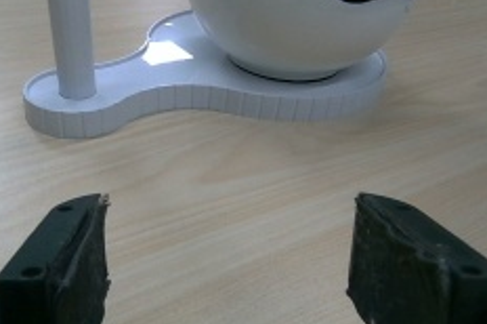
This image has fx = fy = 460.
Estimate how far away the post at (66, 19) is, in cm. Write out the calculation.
True span ≈ 1.8 cm
Edge pixels: (50, 21), (88, 18)
Apparent span = √((88 - 50)² + (21 - 18)²) = 38 px
Depth = focal length · true span / apparent span = 460 · 1.8 / 38 = 21.8 cm
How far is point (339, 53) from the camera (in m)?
0.249
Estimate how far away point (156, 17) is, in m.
0.398
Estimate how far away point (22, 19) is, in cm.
37.6
